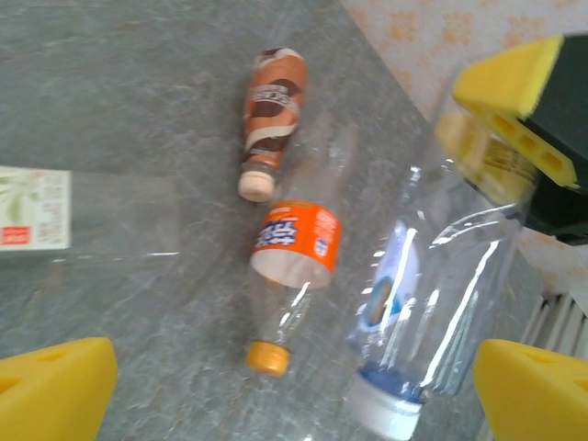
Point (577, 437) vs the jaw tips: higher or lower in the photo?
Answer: lower
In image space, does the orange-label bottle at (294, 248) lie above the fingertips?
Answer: yep
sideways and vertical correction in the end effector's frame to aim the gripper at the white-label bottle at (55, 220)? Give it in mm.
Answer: left by 146mm, then down by 23mm
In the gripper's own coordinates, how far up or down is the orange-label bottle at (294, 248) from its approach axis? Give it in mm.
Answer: down by 69mm
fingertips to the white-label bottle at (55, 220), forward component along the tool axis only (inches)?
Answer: around 4.9in
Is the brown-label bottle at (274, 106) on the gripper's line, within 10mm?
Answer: nope
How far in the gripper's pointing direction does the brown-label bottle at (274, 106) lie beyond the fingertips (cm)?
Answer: around 29.4cm
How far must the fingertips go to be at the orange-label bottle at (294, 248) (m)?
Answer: around 0.188m
